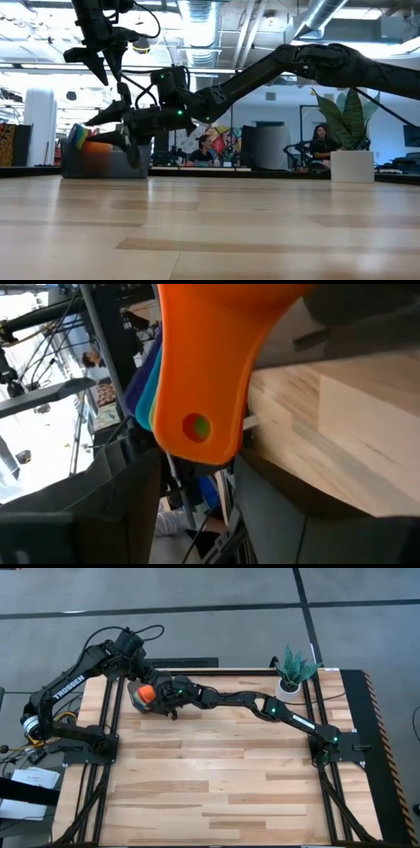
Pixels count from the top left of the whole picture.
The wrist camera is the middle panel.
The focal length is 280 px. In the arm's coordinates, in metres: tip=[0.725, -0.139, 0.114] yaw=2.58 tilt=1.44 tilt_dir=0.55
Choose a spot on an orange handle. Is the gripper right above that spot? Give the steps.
Orange handle: pixel (193, 425)
Spot straight below the gripper: (411, 399)
Error right in the image ≈ -0.013 m
Error up in the image ≈ 0.021 m (measured parallel to the ground, though from here the point appears below the landing spot)
Image right, in the arm's axes = (cos(yaw), sin(yaw)) = (cos(2.58), sin(2.58)) = (-0.846, 0.533)
Image up, in the arm's axes = (-sin(yaw), cos(yaw)) = (-0.533, -0.846)
Move = error right × image right + error up × image up = -0.013 × (-0.846, 0.533) + 0.021 × (-0.533, -0.846) = (0.000, -0.025) m
Target = tip + move = (0.725, -0.139) + (0.000, -0.025) = (0.725, -0.164) m
Distance to move = √(0.000² + (-0.025)²) = 0.025 m
Lined up (within 0.02 m)? 0.025 ≥ 0.02, so no
